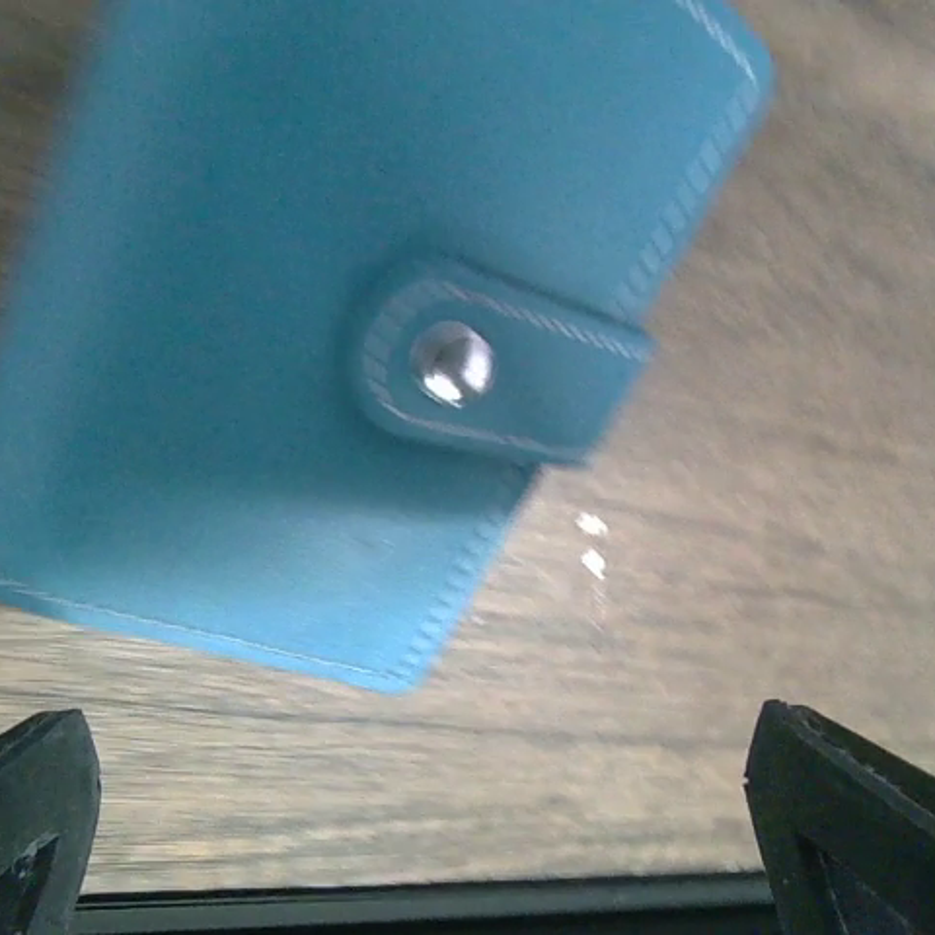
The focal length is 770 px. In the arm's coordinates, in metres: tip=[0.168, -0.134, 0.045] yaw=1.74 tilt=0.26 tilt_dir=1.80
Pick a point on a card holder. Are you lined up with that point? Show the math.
Card holder: at (353, 244)
Where the gripper would land: (382, 641)
Error right in the picture: about -0.003 m
Error up in the picture: about 0.059 m
Picture right, in the arm's axes = (cos(yaw), sin(yaw)) = (cos(1.74), sin(1.74)) = (-0.168, 0.986)
Picture up, in the arm's axes = (-sin(yaw), cos(yaw)) = (-0.986, -0.168)
Move = error right * picture right + error up * picture up = -0.003 * (-0.168, 0.986) + 0.059 * (-0.986, -0.168) = (-0.058, -0.013) m
New position = tip + move = (0.168, -0.134) + (-0.058, -0.013) = (0.110, -0.147) m
Length of the move = sqrt((-0.058)^2 + (-0.013)^2) = 0.059 m
Lined up (within 0.02 m)? 0.059 >= 0.02, so no
